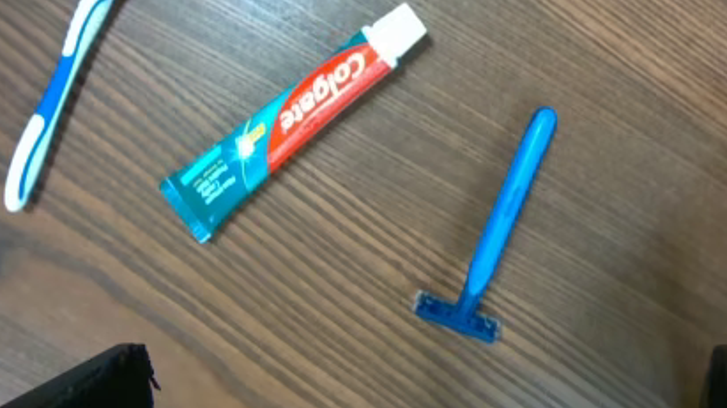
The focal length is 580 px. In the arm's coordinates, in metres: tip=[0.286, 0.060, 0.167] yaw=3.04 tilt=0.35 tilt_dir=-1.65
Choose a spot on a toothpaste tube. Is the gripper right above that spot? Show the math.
Toothpaste tube: at (207, 189)
Going straight down, the gripper lands at: (431, 201)
Gap right in the image: about -0.102 m
Gap up in the image: about 0.006 m
Image right, in the arm's axes = (cos(yaw), sin(yaw)) = (cos(3.04), sin(3.04)) = (-0.995, 0.101)
Image up, in the arm's axes = (-sin(yaw), cos(yaw)) = (-0.101, -0.995)
Move = gap right * image right + gap up * image up = -0.102 * (-0.995, 0.101) + 0.006 * (-0.101, -0.995) = (0.101, -0.016) m
Goal = tip + move = (0.286, 0.060) + (0.101, -0.016) = (0.387, 0.044) m
Distance to move = sqrt(0.101^2 + (-0.016)^2) = 0.102 m
Lined up (within 0.02 m)? 0.102 >= 0.02, so no
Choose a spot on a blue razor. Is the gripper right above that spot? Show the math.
Blue razor: at (459, 317)
Going straight down, the gripper lands at: (431, 201)
Gap right in the image: about 0.013 m
Gap up in the image: about -0.053 m
Image right, in the arm's axes = (cos(yaw), sin(yaw)) = (cos(3.04), sin(3.04)) = (-0.995, 0.101)
Image up, in the arm's axes = (-sin(yaw), cos(yaw)) = (-0.101, -0.995)
Move = gap right * image right + gap up * image up = 0.013 * (-0.995, 0.101) + (-0.053) * (-0.101, -0.995) = (-0.008, 0.054) m
Goal = tip + move = (0.286, 0.060) + (-0.008, 0.054) = (0.278, 0.114) m
Distance to move = sqrt((-0.008)^2 + 0.054^2) = 0.055 m
Lined up (within 0.02 m)? 0.055 >= 0.02, so no
